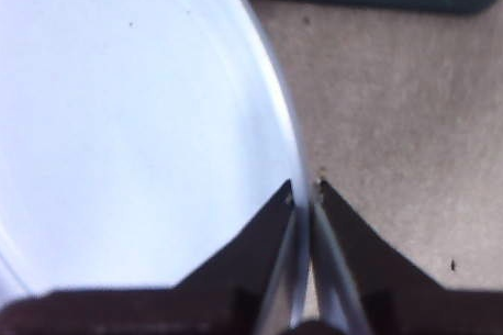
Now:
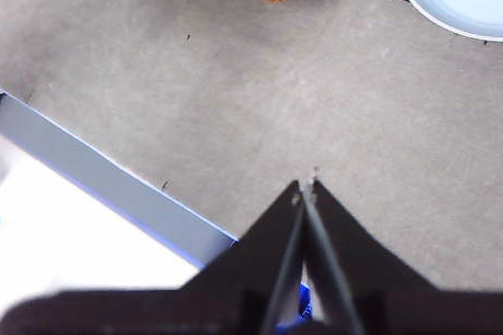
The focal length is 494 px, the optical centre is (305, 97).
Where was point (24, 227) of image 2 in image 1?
out of view
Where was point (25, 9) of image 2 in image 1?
out of view
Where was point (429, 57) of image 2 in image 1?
hidden
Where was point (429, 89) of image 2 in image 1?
hidden
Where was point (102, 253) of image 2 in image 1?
out of view
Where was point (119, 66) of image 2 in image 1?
out of view
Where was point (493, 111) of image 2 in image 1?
[336, 110]
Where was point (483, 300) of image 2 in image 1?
on the gripper
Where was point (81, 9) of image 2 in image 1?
out of view
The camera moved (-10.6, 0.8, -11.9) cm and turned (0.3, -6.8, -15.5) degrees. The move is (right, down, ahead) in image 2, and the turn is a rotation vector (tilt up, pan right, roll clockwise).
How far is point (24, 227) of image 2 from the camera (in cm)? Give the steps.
Same point in image 1: out of view, so can't triangulate
Depth by eye ≈ 56.7 cm
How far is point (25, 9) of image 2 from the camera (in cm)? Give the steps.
Same point in image 1: out of view, so can't triangulate
Depth by eye ≈ 62.1 cm
